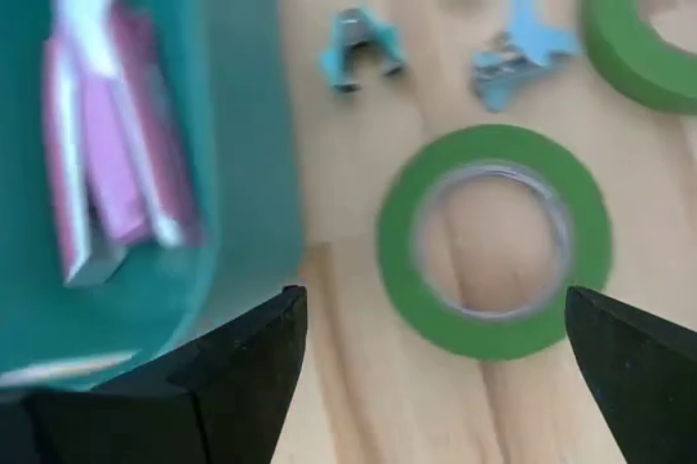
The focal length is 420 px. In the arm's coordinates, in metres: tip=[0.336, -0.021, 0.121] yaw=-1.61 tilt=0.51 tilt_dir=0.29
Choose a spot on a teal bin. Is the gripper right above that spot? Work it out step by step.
Teal bin: pixel (181, 290)
Spot straight below the gripper: (464, 300)
Gap right in the image ~ -0.169 m
Gap up in the image ~ 0.005 m
Image right, in the arm's axes = (cos(yaw), sin(yaw)) = (cos(-1.61), sin(-1.61)) = (-0.039, -0.999)
Image up, in the arm's axes = (-sin(yaw), cos(yaw)) = (0.999, -0.039)
Move = gap right * image right + gap up * image up = -0.169 * (-0.039, -0.999) + 0.005 * (0.999, -0.039) = (0.012, 0.169) m
New position = tip + move = (0.336, -0.021) + (0.012, 0.169) = (0.348, 0.148) m
Distance to move = sqrt(0.012**2 + 0.169**2) = 0.169 m
Lined up (within 0.02 m)? 0.169 >= 0.02, so no
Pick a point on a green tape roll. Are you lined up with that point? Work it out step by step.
Green tape roll: pixel (484, 146)
Spot straight below the gripper: (464, 300)
Gap right in the image ~ 0.014 m
Gap up in the image ~ 0.078 m
Image right, in the arm's axes = (cos(yaw), sin(yaw)) = (cos(-1.61), sin(-1.61)) = (-0.039, -0.999)
Image up, in the arm's axes = (-sin(yaw), cos(yaw)) = (0.999, -0.039)
Move = gap right * image right + gap up * image up = 0.014 * (-0.039, -0.999) + 0.078 * (0.999, -0.039) = (0.077, -0.017) m
New position = tip + move = (0.336, -0.021) + (0.077, -0.017) = (0.413, -0.038) m
Distance to move = sqrt(0.077**2 + (-0.017)**2) = 0.079 m
Lined up (within 0.02 m)? 0.079 >= 0.02, so no
